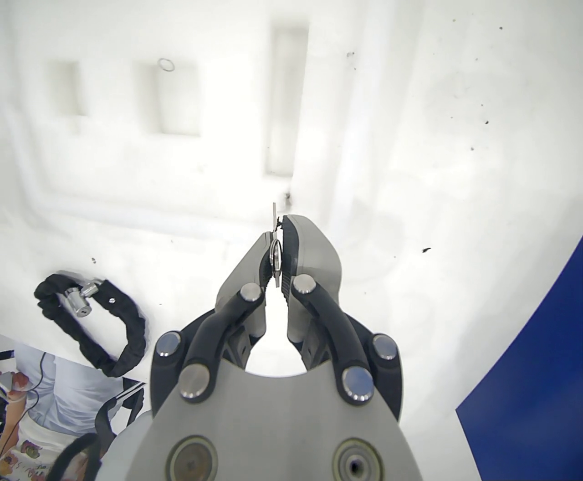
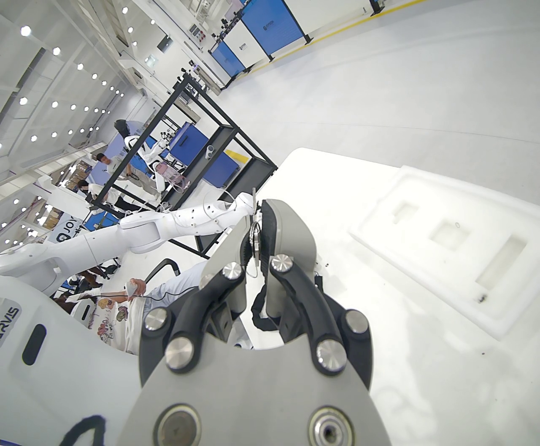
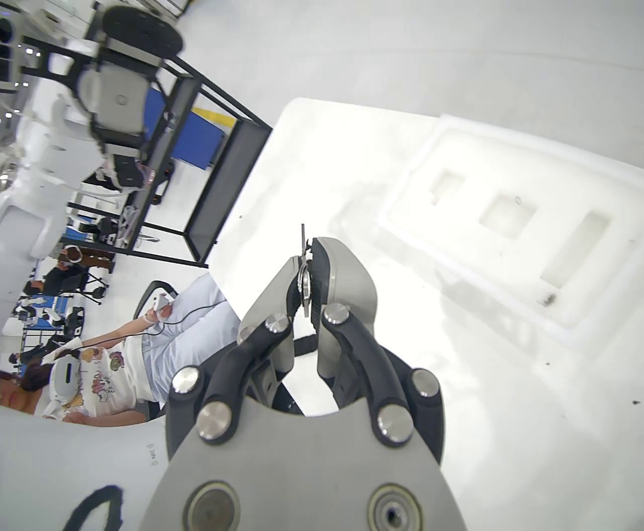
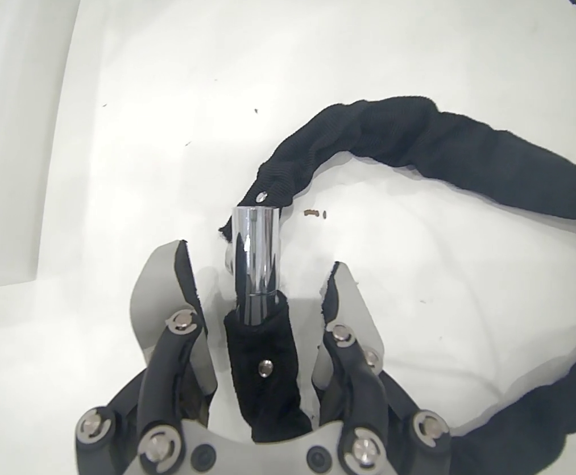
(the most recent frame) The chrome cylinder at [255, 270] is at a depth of 11 cm.
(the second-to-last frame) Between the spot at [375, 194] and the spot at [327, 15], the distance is 204 cm.
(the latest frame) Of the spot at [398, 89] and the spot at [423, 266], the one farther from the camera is the spot at [398, 89].
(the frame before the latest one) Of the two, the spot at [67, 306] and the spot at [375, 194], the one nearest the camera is the spot at [375, 194].
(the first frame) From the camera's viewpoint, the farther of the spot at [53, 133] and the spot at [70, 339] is the spot at [70, 339].
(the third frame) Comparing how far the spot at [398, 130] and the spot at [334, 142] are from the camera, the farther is the spot at [334, 142].
